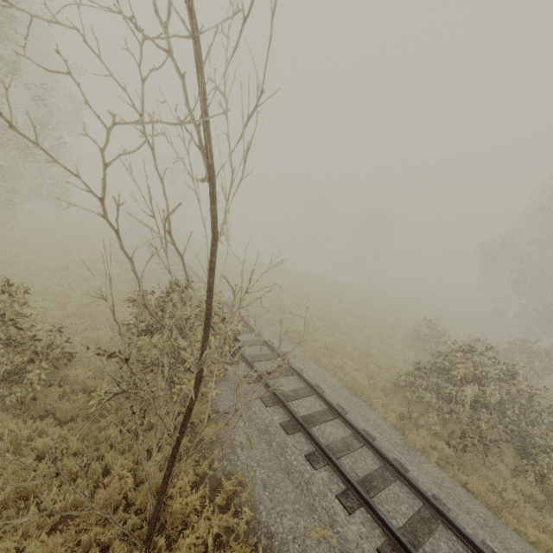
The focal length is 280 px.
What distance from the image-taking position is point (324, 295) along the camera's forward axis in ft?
76.4

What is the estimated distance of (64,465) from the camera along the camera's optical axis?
17.6ft

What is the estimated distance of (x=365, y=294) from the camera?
2981 centimetres

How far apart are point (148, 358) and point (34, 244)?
45.5 feet

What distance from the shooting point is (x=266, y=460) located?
252 inches

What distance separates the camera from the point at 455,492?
712 cm

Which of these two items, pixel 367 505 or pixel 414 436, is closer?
pixel 367 505

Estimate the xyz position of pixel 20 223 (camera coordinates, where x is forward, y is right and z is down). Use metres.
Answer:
(18.47, -17.11, -3.55)

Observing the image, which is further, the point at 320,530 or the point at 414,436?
the point at 414,436

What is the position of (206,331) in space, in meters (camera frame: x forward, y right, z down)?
(3.62, -0.92, 0.72)

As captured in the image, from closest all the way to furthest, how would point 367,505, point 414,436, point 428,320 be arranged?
point 367,505 → point 414,436 → point 428,320

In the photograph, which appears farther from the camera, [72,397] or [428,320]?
[428,320]

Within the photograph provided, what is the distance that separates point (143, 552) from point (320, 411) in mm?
5212

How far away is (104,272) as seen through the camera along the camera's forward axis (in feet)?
47.7

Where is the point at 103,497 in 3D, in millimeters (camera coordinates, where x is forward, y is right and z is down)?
(4699, -2944, 3752)

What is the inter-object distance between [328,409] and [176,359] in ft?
15.8

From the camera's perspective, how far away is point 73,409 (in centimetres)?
648

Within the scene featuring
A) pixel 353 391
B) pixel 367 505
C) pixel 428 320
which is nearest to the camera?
pixel 367 505

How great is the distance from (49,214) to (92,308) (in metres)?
18.2

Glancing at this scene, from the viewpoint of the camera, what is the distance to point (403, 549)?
16.9 feet

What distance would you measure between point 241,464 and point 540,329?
3239cm

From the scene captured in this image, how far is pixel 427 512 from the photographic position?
609cm
